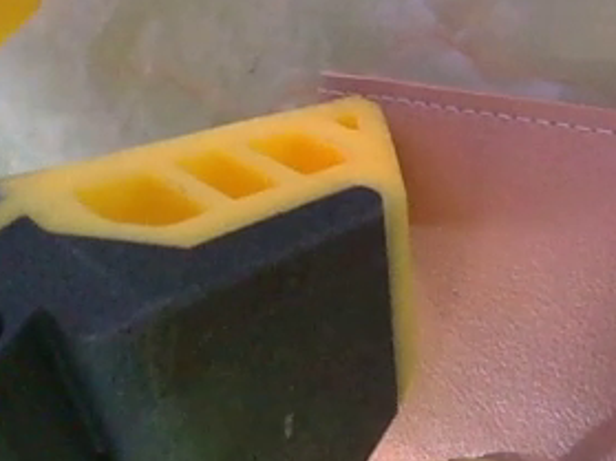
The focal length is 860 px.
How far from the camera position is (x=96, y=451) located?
0.081 meters

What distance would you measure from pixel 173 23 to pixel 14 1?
3.8cm

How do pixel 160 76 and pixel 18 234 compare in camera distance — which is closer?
pixel 18 234

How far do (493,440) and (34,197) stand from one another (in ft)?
0.222

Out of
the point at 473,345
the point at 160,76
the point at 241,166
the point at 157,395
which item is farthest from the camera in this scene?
the point at 160,76

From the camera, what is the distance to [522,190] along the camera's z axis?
111 mm

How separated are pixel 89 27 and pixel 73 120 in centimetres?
2.1

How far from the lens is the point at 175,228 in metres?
0.082

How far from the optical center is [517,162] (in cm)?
11.2

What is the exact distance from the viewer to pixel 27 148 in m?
0.211

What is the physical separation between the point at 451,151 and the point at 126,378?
6.1 centimetres

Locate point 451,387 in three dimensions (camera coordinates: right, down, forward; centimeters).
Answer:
(2.0, 2.2, 12.0)

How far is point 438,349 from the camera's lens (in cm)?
12.1

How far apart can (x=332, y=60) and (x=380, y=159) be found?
1.86 inches

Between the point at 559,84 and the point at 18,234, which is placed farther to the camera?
the point at 559,84

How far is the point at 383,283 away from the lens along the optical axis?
0.317 ft

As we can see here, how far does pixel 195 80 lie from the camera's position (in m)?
0.169

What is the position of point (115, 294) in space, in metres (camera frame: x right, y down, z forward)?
(-0.015, 0.005, 0.072)

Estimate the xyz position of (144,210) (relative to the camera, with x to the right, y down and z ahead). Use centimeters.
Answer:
(-1.6, -0.2, 8.8)

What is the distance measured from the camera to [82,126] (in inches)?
7.69

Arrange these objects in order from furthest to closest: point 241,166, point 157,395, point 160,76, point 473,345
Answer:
point 160,76 → point 473,345 → point 241,166 → point 157,395

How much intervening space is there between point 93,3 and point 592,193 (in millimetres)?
123

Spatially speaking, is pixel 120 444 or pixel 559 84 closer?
pixel 120 444
